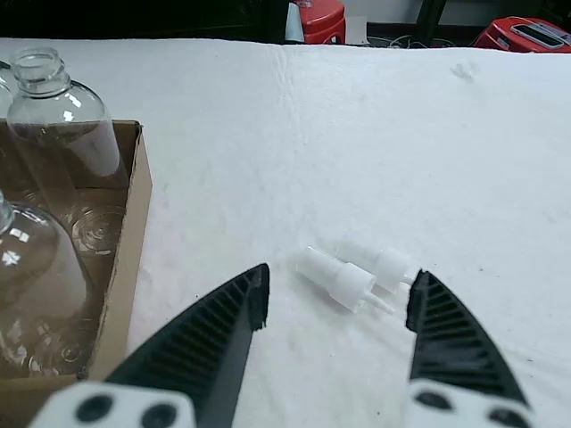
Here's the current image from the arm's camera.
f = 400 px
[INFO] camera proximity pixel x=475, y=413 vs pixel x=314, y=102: Pixel x=475, y=413.
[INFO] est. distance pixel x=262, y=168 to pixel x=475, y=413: 23.3 centimetres.
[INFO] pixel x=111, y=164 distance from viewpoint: 22.7 centimetres.
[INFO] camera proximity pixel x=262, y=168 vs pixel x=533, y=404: Pixel x=533, y=404.
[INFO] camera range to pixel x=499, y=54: 43.2 centimetres.
